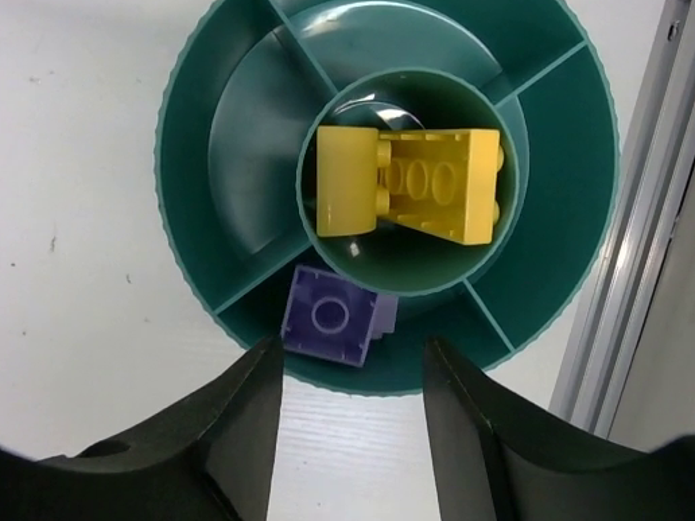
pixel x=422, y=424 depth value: 0.291 metres.
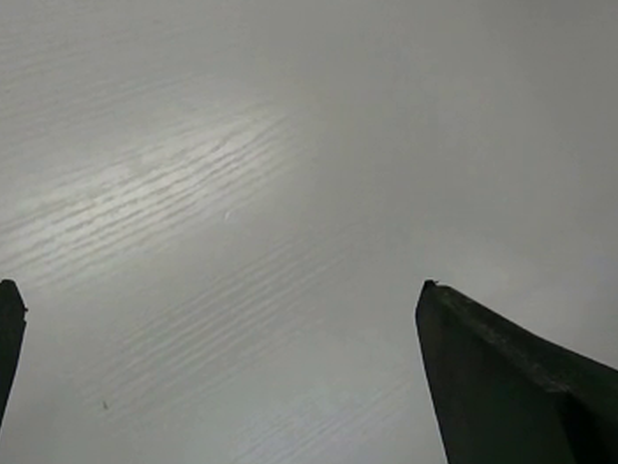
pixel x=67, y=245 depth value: 0.314 metres.
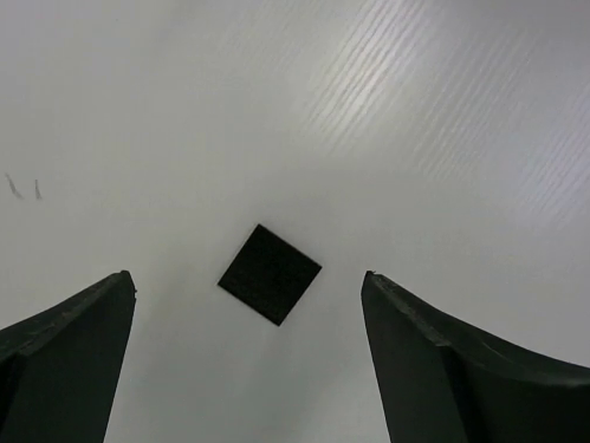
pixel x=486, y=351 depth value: 0.085 metres.
